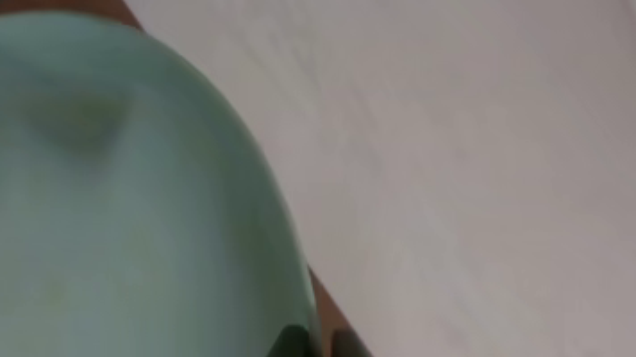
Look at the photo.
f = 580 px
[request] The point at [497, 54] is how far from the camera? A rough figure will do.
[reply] 0.45 metres
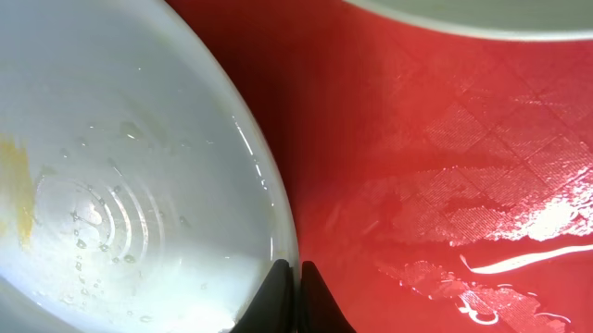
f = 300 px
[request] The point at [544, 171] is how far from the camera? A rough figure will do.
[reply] 0.08 metres
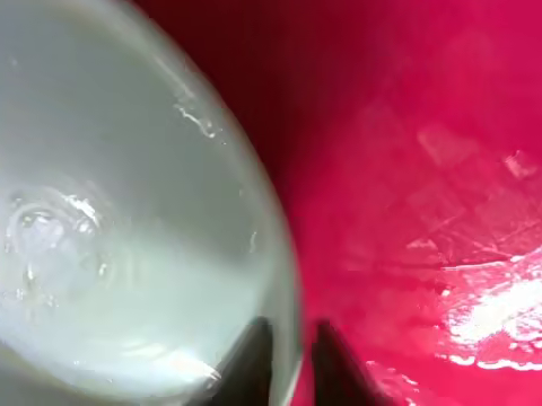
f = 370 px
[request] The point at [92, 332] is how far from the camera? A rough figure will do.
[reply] 0.14 metres
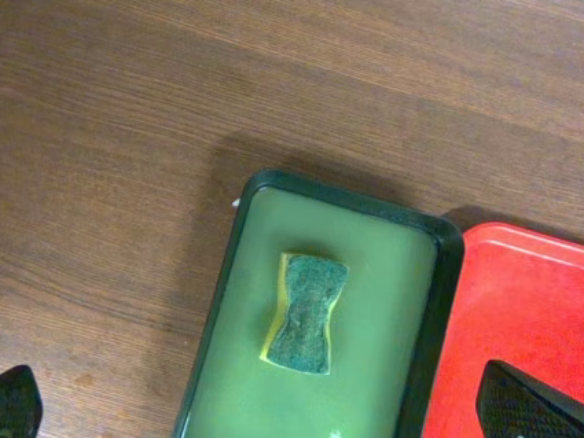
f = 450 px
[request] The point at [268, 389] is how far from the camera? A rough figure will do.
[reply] 0.37 metres
